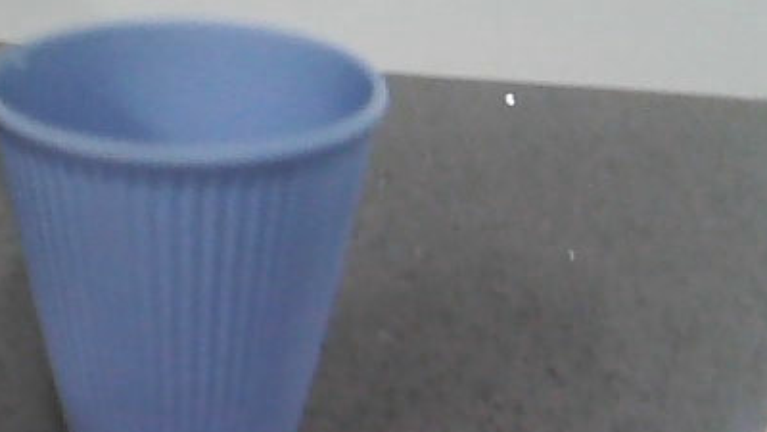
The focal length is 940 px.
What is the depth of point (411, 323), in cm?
30.6
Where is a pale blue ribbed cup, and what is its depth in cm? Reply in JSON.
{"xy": [204, 202], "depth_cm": 16.7}
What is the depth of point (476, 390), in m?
0.278
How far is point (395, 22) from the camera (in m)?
0.508
